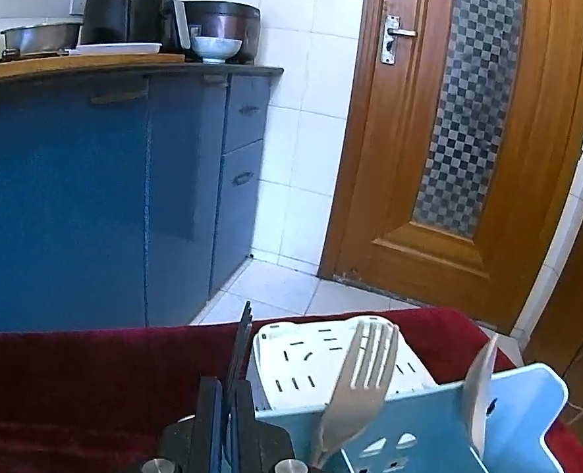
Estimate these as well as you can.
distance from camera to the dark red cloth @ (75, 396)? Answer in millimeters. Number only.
271
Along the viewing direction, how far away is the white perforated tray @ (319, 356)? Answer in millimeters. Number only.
247
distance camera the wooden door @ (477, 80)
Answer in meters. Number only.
1.245
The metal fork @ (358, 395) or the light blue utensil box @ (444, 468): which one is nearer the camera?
metal fork
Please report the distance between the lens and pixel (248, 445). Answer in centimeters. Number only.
8.3
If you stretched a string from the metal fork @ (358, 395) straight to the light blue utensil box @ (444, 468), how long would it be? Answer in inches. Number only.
3.5
